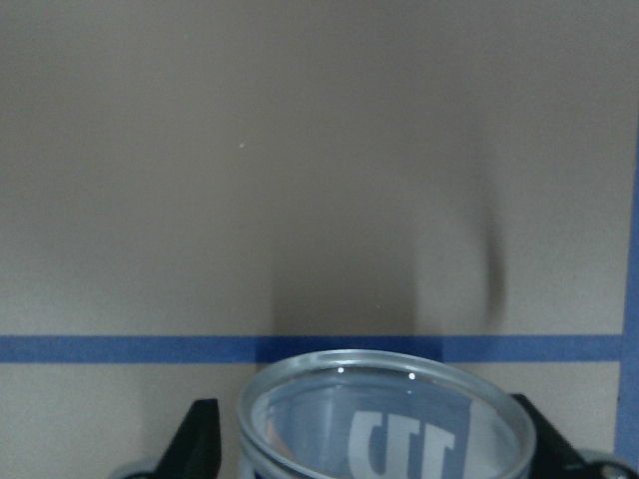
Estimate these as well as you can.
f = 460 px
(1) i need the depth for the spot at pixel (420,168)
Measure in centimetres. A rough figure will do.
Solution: 16 centimetres.
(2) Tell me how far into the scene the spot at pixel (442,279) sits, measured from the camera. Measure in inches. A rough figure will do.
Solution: 6 inches.
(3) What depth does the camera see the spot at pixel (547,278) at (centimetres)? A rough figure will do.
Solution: 16 centimetres.
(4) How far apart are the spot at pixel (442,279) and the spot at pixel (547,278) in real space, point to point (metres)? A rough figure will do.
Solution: 0.04 metres.
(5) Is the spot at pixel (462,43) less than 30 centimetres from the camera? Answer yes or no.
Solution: Yes.
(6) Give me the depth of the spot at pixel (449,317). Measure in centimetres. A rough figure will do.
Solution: 16 centimetres.
